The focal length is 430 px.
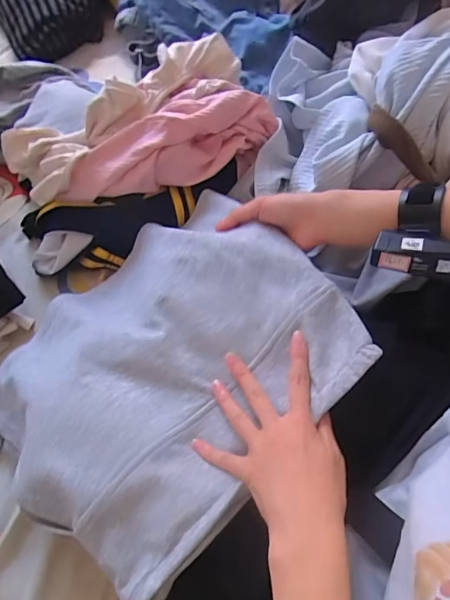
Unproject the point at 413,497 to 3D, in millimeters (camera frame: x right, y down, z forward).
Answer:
(130, 137, 295)

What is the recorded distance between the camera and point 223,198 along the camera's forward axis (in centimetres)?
52.3

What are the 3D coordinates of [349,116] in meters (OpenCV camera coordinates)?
(0.148, -0.218, 0.521)

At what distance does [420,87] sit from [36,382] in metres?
0.52

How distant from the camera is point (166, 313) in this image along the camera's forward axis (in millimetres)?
443

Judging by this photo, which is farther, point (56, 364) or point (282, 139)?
point (282, 139)

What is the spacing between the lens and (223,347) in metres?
0.43

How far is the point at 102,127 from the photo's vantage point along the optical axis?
0.52 metres

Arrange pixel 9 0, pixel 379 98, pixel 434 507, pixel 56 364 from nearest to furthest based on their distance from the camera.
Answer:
pixel 434 507 → pixel 56 364 → pixel 379 98 → pixel 9 0

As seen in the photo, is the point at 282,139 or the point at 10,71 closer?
the point at 282,139

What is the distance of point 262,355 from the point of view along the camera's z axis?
1.348 feet

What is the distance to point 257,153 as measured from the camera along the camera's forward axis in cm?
57.9

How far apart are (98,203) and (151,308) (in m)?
0.18

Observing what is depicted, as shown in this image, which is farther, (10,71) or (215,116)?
(10,71)

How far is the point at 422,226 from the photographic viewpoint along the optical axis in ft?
1.25

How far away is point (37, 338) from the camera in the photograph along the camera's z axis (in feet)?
1.61

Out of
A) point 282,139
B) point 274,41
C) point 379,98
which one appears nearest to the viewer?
point 379,98

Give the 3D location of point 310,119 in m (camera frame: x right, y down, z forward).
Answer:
(0.111, -0.232, 0.567)

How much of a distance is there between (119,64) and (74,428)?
646mm

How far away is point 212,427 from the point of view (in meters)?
0.40

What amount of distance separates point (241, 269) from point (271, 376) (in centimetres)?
11.1

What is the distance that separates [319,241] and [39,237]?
390mm

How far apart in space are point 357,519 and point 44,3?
2.908ft
